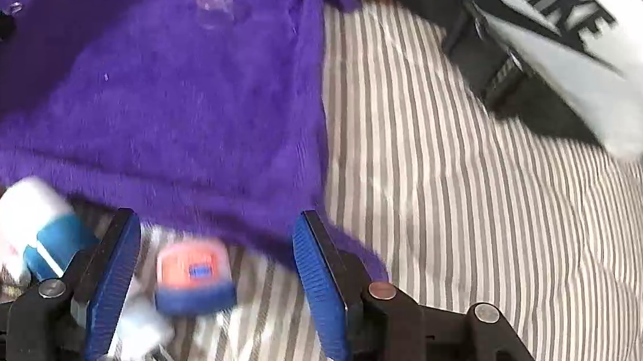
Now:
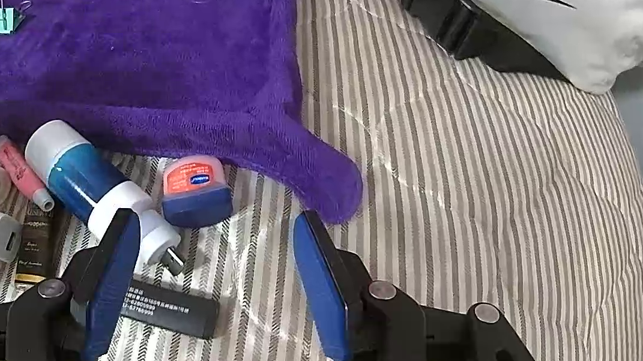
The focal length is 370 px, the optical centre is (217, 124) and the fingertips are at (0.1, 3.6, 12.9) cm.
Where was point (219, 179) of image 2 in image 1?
[222, 270]
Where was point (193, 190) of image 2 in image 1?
[191, 283]
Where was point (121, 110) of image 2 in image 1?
[111, 178]
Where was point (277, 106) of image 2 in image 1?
[296, 179]
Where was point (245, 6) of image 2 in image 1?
[265, 37]
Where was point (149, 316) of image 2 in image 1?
out of view
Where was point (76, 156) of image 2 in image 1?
[54, 235]
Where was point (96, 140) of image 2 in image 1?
[81, 203]
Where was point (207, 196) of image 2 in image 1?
[207, 292]
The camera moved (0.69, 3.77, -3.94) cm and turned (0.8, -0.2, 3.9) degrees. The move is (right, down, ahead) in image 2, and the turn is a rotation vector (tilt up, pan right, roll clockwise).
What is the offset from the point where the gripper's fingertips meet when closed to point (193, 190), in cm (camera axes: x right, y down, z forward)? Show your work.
In image 1: (191, 283)
Lens distortion: too large to triangulate
Depth ≈ 18.5 cm
Right of the camera = (x - centre x) · depth / focal length = (193 - 217) · 18.5 / 370 = -1.2 cm
Down from the camera = (y - centre y) · depth / focal length = (190 - 124) · 18.5 / 370 = 3.3 cm
Offset = (right, down, depth) - fingertips = (-1.2, 3.3, 18.5) - (0.1, 3.6, 12.9) = (-1.3, -0.3, 5.6) cm
If I closed now, would that point be between the fingertips? no
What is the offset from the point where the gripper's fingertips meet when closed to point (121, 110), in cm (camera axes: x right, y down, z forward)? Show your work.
In image 1: (111, 178)
Lens distortion: small
Without the rotation = (111, 178) rotated by (-0.8, 0.2, -3.9) degrees = (116, 190)
Shift in y = 190 - 110 = 80 px
Pixels from centre = 190 - 124 = 66 px
Depth = (focal length · move down - pixels from centre · move ahead) / shift = (370 · 3.77 - 66 · (-3.94)) / 80 = (1394.9 - (-260.04)) / 80 = 1654.94 / 80 = 20.7 cm
Right of the camera ≈ -5.5 cm
Down from the camera ≈ -0.8 cm
Offset = (right, down, depth) - fingertips = (-5.5, -0.8, 20.7) - (0.1, 3.6, 12.9) = (-5.6, -4.4, 7.8) cm
If I closed now, would that point be between the fingertips? no
